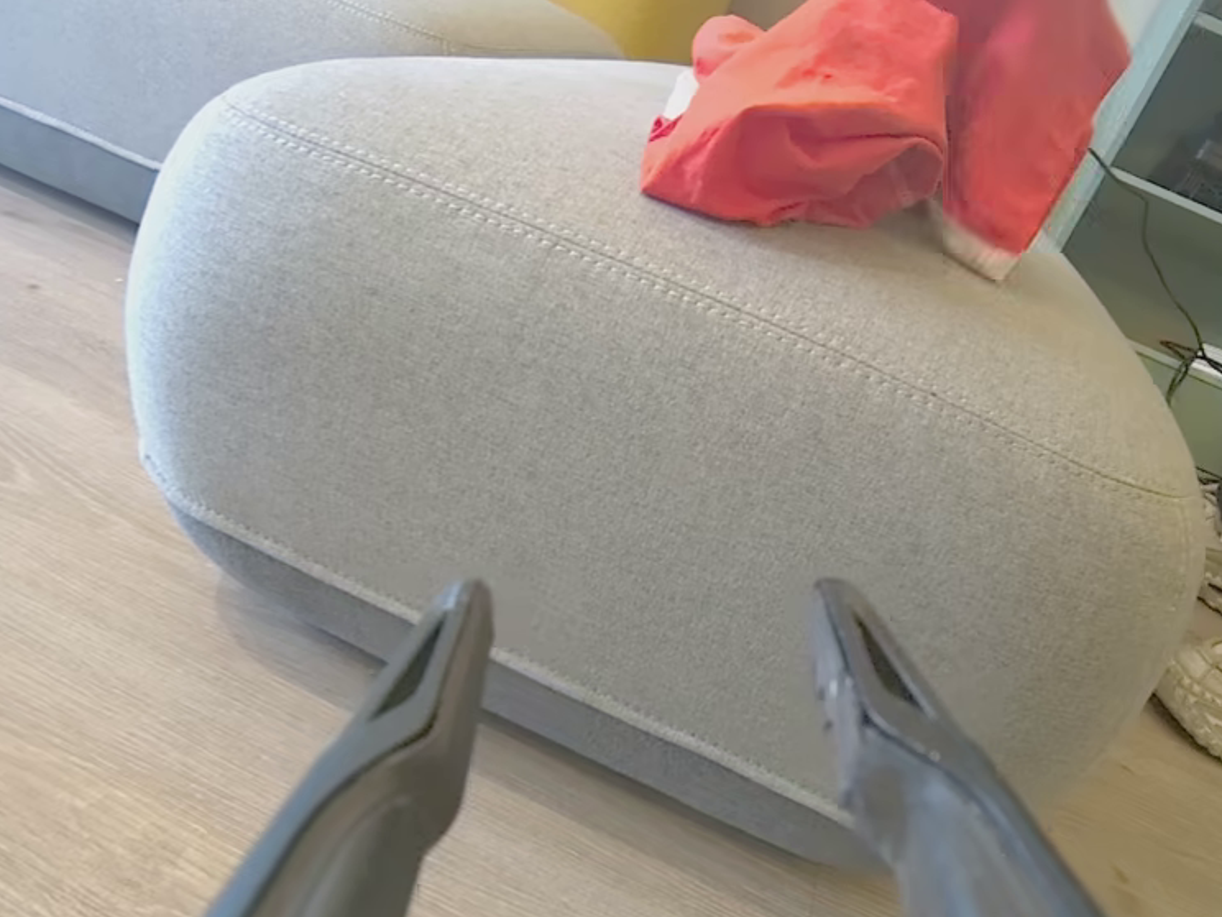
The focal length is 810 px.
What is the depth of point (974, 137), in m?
0.385
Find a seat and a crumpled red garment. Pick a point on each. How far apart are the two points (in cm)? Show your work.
Seat: at (647, 398), depth ≈ 35.9 cm
Crumpled red garment: at (803, 120), depth ≈ 34.2 cm
Difference across the image ≈ 13.5 cm
Depth difference = 35.9 − 34.2 = 1.7 cm
Total distance = √(difference across the image² + depth difference²) = √(13.5² + 1.7²) = 13.6 cm
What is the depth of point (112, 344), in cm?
74.2
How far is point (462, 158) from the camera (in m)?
0.371
